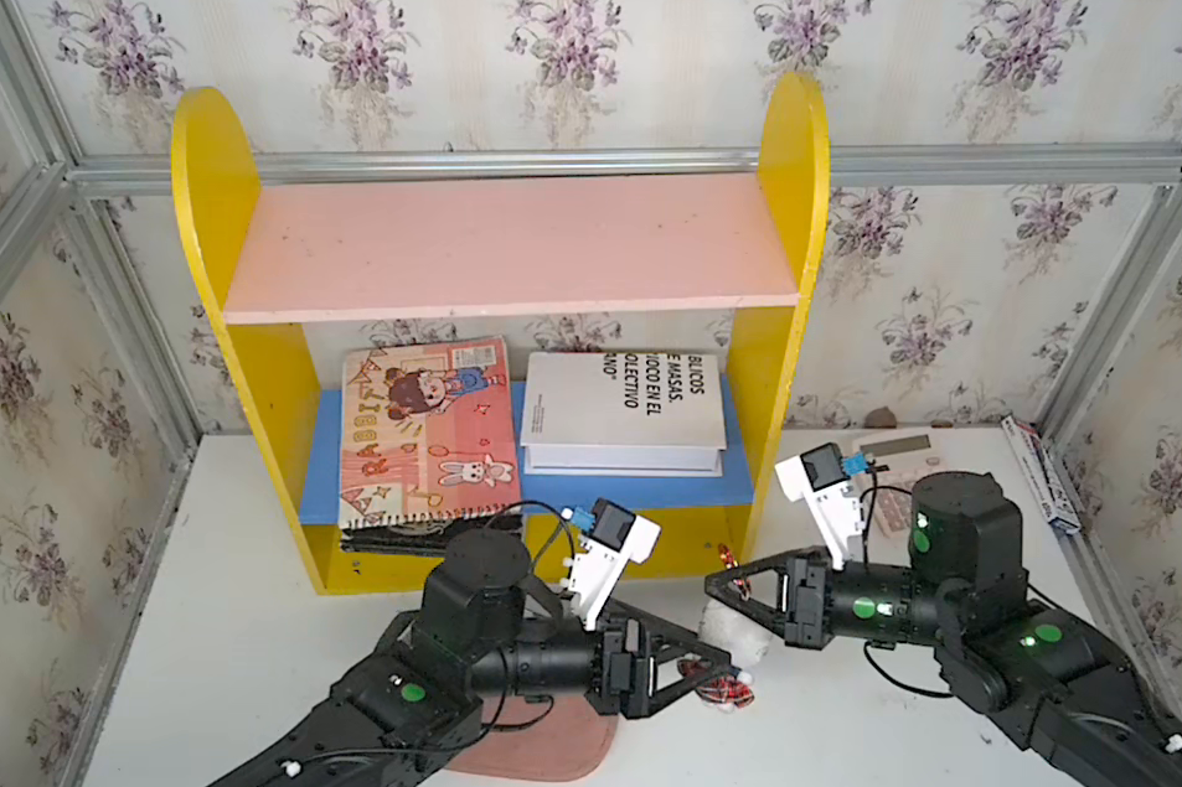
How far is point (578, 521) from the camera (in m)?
0.653
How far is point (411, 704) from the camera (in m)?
0.573
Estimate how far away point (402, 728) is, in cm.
55.8
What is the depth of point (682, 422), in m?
0.991
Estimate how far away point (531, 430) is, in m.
0.973
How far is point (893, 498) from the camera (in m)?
1.142
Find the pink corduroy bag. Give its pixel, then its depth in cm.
(542, 735), 90.8 cm
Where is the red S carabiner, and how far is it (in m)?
(727, 694), 0.692 m
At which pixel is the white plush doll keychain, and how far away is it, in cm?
(748, 645), 69.6 cm
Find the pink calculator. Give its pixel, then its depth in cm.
(893, 508), 113.1 cm
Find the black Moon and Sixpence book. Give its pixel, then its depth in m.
(398, 537), 1.082 m
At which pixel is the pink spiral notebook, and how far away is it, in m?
(429, 435), 1.021 m
